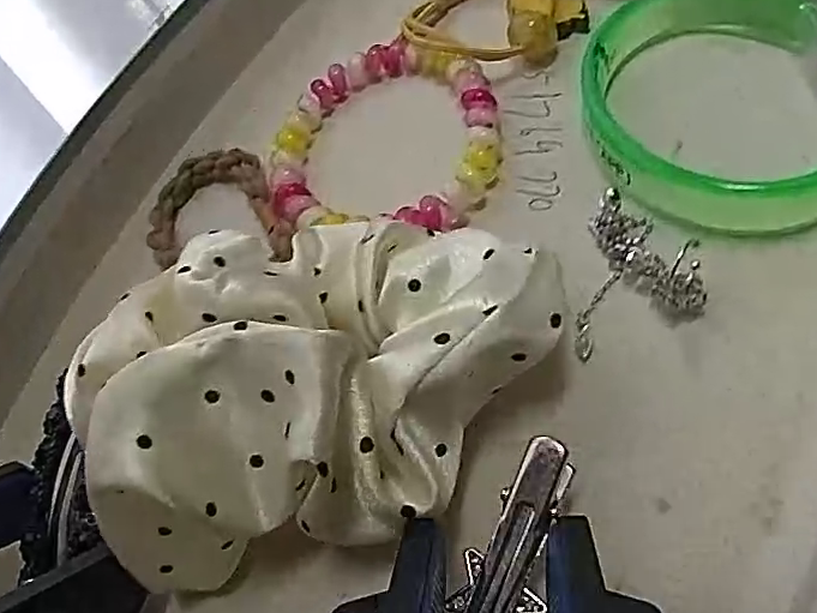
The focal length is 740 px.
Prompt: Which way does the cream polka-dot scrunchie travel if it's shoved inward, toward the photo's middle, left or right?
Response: Right.

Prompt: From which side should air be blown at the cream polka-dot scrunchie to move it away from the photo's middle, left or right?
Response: Right.

